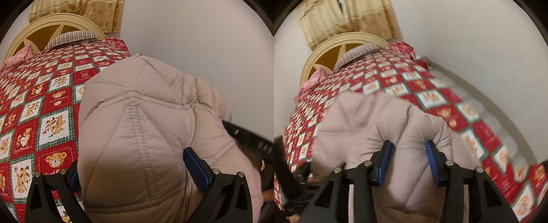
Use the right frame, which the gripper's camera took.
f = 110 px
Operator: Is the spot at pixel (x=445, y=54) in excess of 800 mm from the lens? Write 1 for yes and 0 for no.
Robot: 1
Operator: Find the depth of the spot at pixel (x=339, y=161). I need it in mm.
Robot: Approximately 124 mm.
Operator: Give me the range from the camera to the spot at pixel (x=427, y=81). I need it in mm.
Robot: About 401 mm from the camera.
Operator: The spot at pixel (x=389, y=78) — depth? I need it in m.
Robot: Roughly 0.457 m.
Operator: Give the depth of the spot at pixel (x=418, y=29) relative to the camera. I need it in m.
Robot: It's 1.321 m away.
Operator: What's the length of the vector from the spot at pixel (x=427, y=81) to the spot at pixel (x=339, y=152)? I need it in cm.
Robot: Around 38.6 cm.
